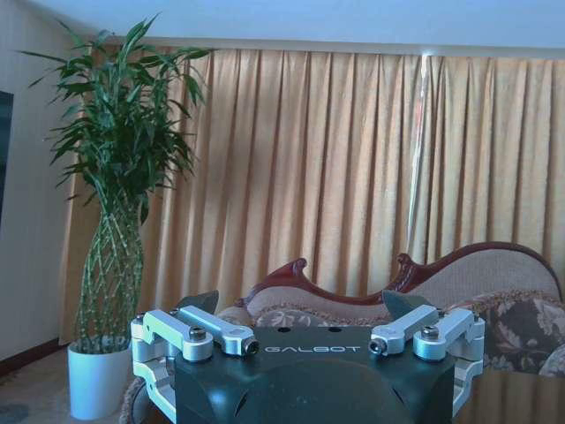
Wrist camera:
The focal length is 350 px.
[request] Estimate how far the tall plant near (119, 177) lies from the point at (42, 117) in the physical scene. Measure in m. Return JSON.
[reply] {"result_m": 0.98}
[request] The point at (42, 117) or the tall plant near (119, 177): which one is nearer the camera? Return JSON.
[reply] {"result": "tall plant near (119, 177)"}
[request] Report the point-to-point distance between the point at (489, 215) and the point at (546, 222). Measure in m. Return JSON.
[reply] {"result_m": 0.37}
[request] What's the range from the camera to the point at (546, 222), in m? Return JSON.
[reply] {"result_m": 2.33}
